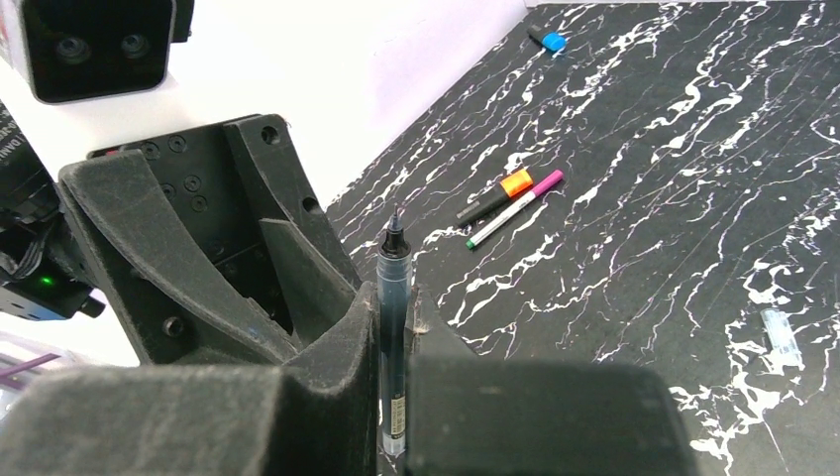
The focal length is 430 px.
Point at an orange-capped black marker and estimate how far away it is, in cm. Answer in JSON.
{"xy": [517, 182], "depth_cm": 52.5}
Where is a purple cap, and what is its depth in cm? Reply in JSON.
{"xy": [555, 178], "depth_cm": 50.9}
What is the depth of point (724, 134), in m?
0.444
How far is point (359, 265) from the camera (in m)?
0.597
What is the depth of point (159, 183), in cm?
14.8
